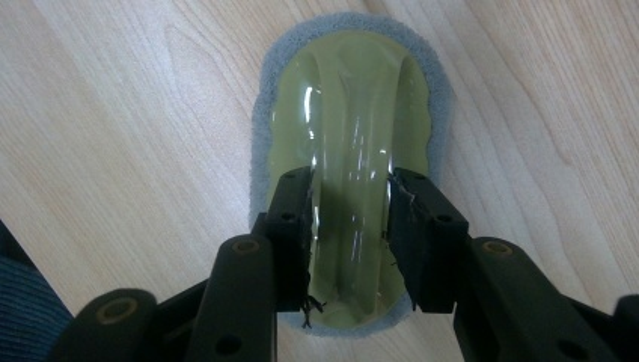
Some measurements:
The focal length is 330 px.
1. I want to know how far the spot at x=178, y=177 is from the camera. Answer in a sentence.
Seen from the camera, the spot at x=178, y=177 lies at a depth of 15.8 cm.
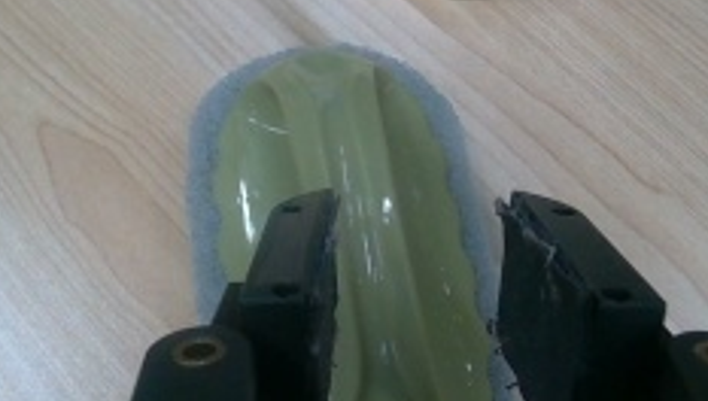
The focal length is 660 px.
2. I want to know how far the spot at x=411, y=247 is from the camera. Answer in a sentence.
Seen from the camera, the spot at x=411, y=247 lies at a depth of 16.0 cm.
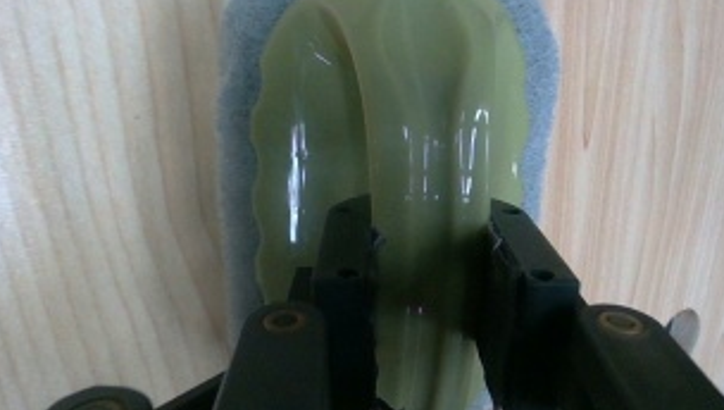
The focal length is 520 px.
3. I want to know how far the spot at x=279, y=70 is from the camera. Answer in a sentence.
Seen from the camera, the spot at x=279, y=70 lies at a depth of 9.7 cm.
